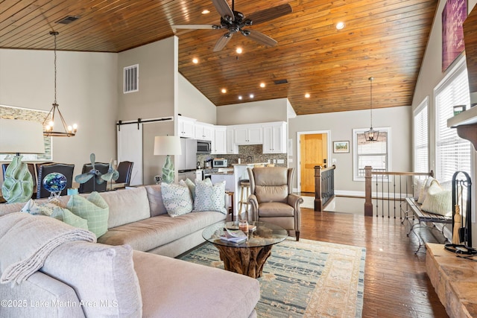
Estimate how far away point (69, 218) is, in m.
1.782
